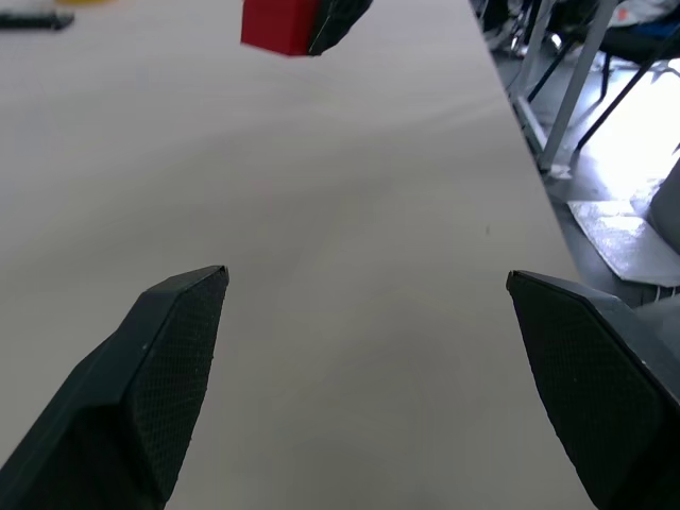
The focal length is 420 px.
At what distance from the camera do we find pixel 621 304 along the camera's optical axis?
73mm

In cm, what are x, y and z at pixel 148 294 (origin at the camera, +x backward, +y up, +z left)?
(-7.4, -0.7, 3.4)

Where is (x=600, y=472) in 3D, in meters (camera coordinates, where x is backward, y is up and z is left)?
(-0.067, -0.035, -0.042)

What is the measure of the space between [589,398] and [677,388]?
0.048ft

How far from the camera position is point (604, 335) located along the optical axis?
67 millimetres

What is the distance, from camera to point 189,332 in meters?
0.08

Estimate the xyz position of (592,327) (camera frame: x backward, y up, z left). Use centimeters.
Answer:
(-7.0, -1.2, -4.3)

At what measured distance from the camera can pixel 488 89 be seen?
14.64 inches

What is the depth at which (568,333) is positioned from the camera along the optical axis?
77 millimetres

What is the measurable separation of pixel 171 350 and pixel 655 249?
51.82 inches

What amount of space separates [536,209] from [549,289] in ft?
0.57

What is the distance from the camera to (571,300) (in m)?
0.08

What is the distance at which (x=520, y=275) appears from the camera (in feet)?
0.32

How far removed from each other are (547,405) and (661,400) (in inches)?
1.07

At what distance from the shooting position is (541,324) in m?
0.09

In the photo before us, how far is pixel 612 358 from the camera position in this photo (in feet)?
0.21
